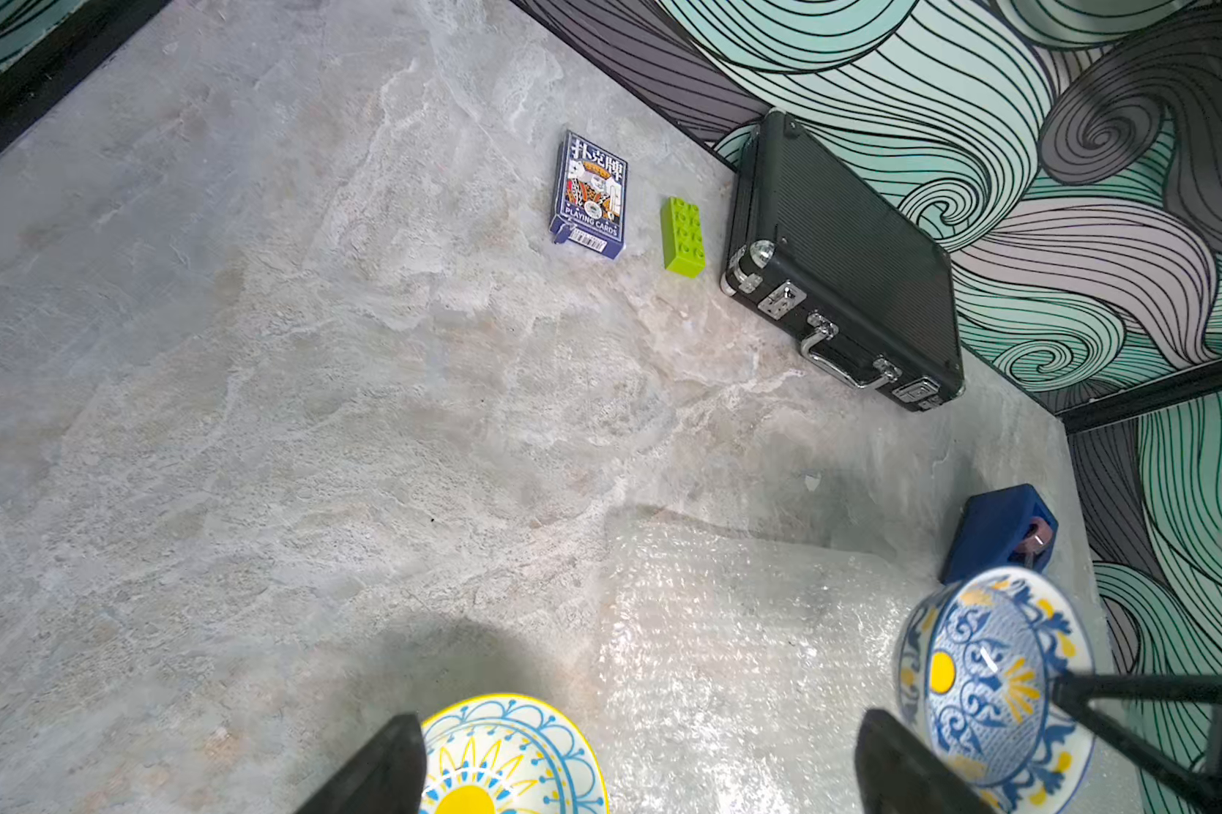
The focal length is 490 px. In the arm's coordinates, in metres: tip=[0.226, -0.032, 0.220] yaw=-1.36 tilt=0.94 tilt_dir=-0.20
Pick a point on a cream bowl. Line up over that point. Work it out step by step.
Cream bowl: pixel (509, 791)
Where the gripper would land: (452, 672)
Gap right in the image ≈ 0.034 m
Gap up in the image ≈ -0.054 m
Image right, in the arm's axes = (cos(yaw), sin(yaw)) = (cos(-1.36), sin(-1.36)) = (0.209, -0.978)
Image up, in the arm's axes = (-sin(yaw), cos(yaw)) = (0.978, 0.209)
Move = gap right * image right + gap up * image up = 0.034 * (0.209, -0.978) + (-0.054) * (0.978, 0.209) = (-0.046, -0.045) m
Target = tip + move = (0.226, -0.032) + (-0.046, -0.045) = (0.180, -0.077) m
Length of the move = sqrt((-0.046)^2 + (-0.045)^2) = 0.064 m
Lined up before moving (within 0.02 m)? 0.064 >= 0.02, so no
